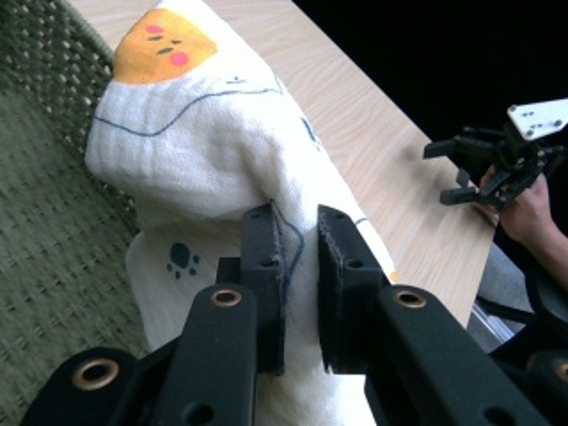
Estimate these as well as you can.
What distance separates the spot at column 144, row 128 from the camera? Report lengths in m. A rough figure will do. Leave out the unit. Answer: 0.11
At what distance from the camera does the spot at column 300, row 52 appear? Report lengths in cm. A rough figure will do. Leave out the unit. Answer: 58
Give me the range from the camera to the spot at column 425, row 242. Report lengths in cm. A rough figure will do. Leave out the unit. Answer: 49
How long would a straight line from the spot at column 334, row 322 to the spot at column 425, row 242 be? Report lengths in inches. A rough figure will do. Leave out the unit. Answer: 17
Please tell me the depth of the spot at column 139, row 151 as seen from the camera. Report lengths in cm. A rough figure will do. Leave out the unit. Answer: 11
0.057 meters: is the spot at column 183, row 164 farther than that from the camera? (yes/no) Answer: Yes
